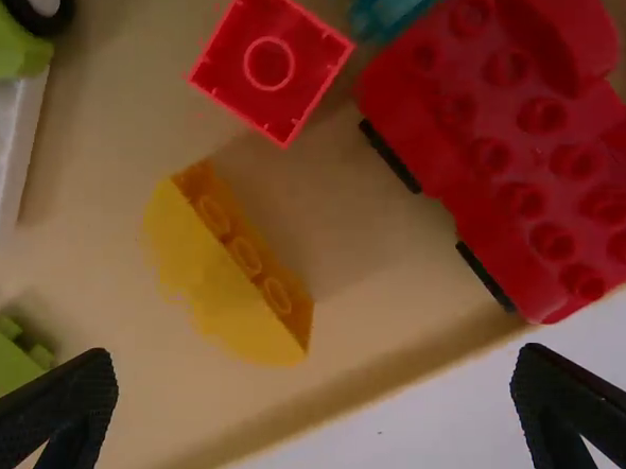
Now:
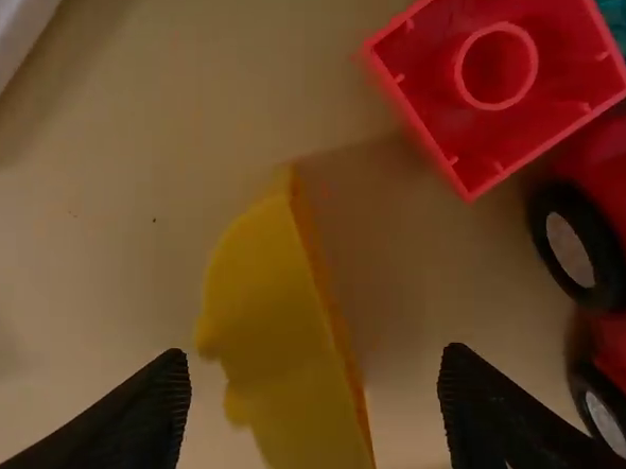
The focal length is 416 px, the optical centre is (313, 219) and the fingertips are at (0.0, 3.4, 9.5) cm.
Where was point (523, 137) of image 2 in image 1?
[307, 97]
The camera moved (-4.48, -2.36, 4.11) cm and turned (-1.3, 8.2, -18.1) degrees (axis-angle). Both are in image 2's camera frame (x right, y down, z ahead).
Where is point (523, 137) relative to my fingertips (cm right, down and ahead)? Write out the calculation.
Same point in image 1: (307, 97)
Lens distortion: small
With the camera's turn undone = (307, 97) rotated by (1.3, -8.2, 18.1) degrees = (288, 81)
Disparity in x = 288 - 523 = -235 px
Pixels from centre = 288 - 313 = -25 px
Depth = (focal length * move right - pixels from centre * move ahead) / disparity = (416 * (-4.48) - (-25) * 4.11) / (-235) = (-1863.68 - (-102.75)) / (-235) = -1760.93 / (-235) = 7.5 cm
Right of the camera = (x - centre x) * depth / focal length = (523 - 313) * 7.5 / 416 = 3.8 cm
Down from the camera = (y - centre y) * depth / focal length = (137 - 219) * 7.5 / 416 = -1.5 cm
From the fingertips = (right, down, depth) - fingertips = (3.8, -1.5, 7.5) - (0.0, 3.4, 9.5) = (3.8, -4.9, -2.0) cm
Would closing now pinch that exact spot? no
